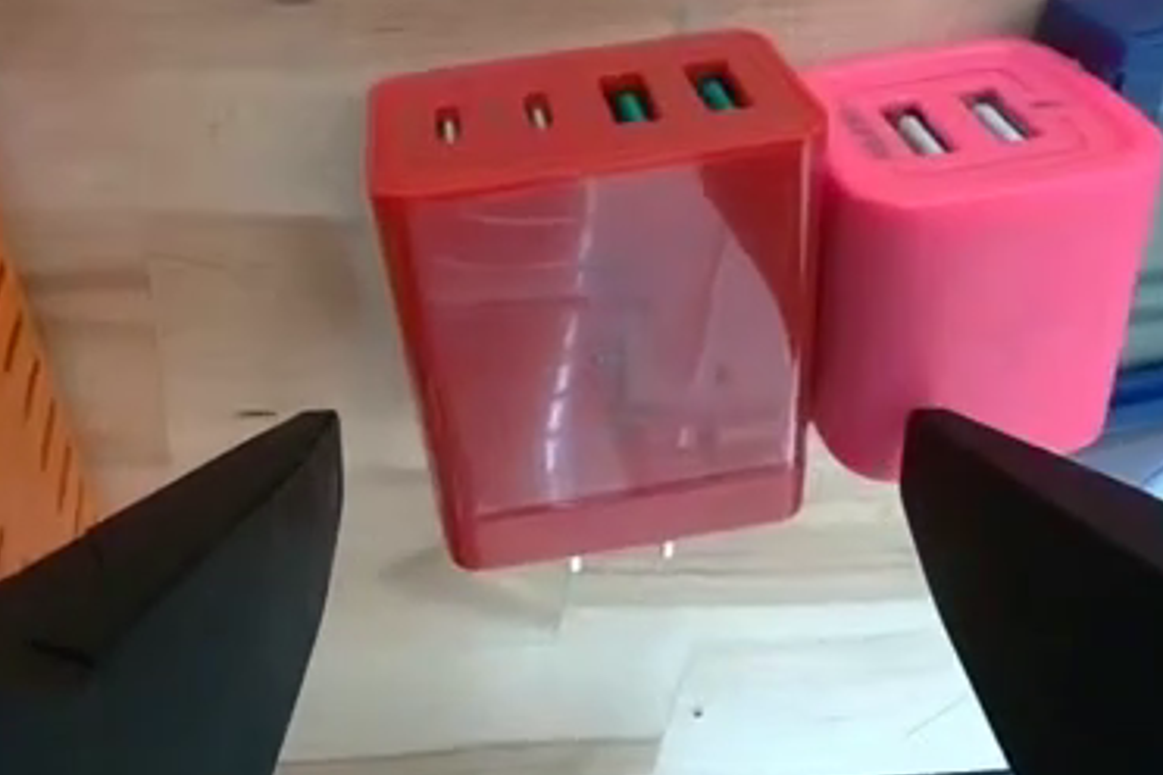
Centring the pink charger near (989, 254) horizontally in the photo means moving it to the left.
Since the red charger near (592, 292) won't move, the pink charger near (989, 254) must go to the left in the image to meet it.
